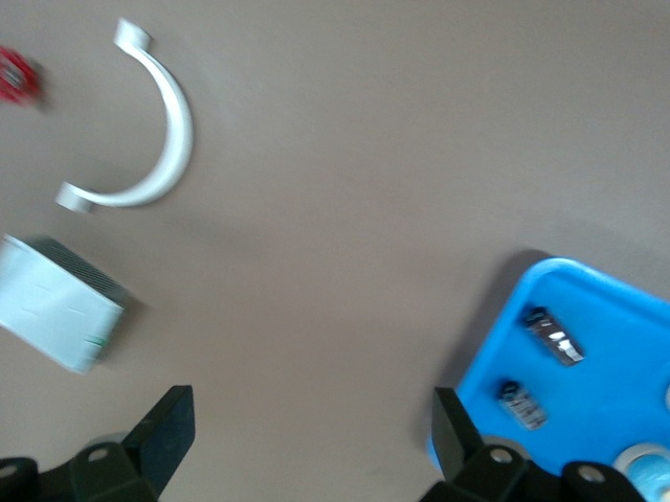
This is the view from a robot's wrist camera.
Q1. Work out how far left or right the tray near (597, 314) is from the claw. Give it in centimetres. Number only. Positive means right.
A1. 28.3

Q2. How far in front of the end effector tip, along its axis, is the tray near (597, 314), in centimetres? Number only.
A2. 26.0

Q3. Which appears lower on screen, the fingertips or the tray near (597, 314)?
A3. the fingertips

